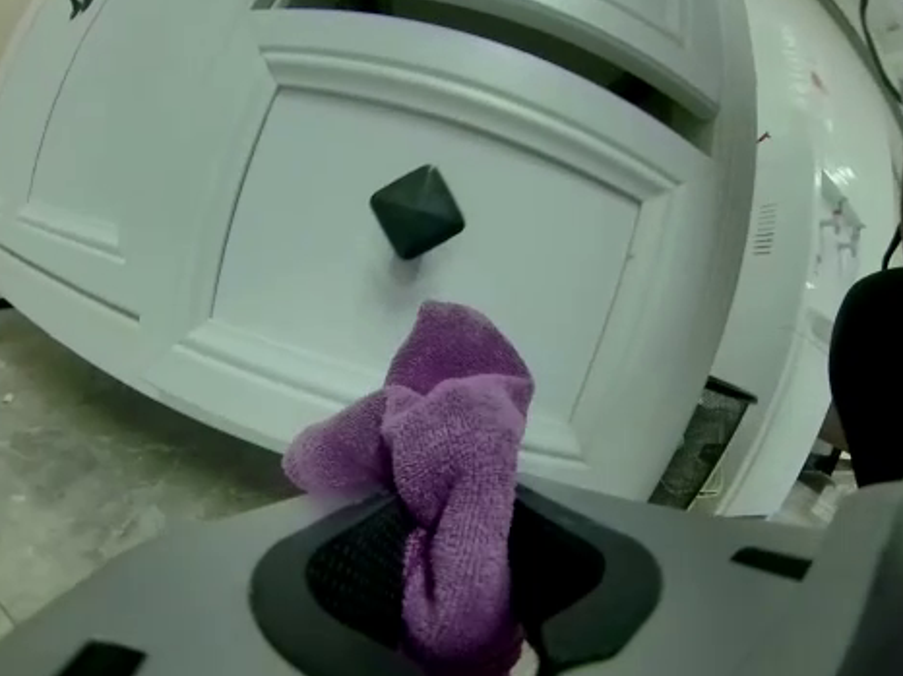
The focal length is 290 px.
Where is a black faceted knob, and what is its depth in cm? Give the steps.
Position in the image: (413, 210)
Opposite edges: (384, 230), (450, 193)
Size in pixels = sqrt((450 - 384)^2 + (230 - 193)^2) = 76 px
Real size ≈ 3.0 cm
Depth = focal length * real size / size in pixels = 290 * 3.0 / 76 = 11.4 cm
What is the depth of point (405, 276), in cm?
13.1
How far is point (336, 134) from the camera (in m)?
0.12
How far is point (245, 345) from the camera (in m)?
0.13
